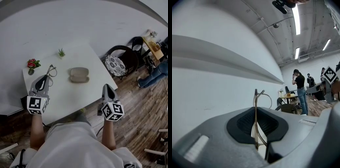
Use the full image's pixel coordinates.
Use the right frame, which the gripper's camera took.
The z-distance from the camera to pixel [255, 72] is 0.881 meters.
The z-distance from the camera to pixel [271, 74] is 1.193 meters.
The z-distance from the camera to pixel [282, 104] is 1.222 meters.
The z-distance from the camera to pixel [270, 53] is 2.302 meters.
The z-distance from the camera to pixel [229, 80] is 0.459 meters.
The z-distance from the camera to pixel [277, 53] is 2.648 meters.
